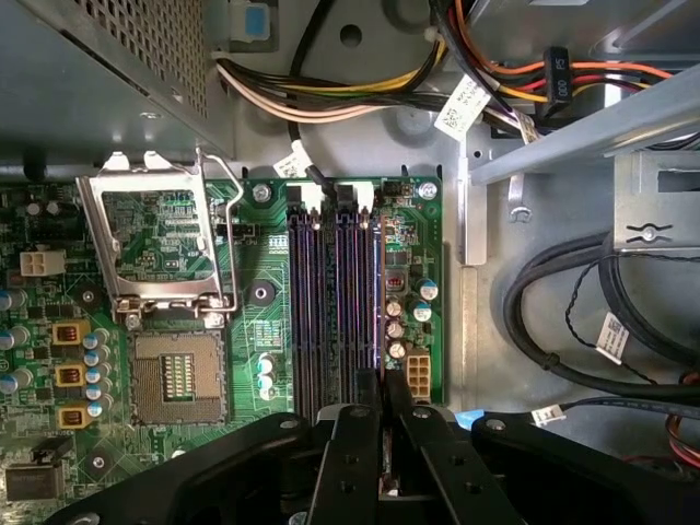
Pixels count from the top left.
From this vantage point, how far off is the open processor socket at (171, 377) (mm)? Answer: 190 millimeters.
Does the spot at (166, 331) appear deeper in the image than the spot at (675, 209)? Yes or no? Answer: Yes.
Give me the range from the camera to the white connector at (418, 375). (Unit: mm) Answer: 185 millimeters.
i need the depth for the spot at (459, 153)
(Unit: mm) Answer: 197 millimeters.
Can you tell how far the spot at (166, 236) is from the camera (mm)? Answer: 186 millimeters.
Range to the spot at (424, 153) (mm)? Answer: 199 millimeters.
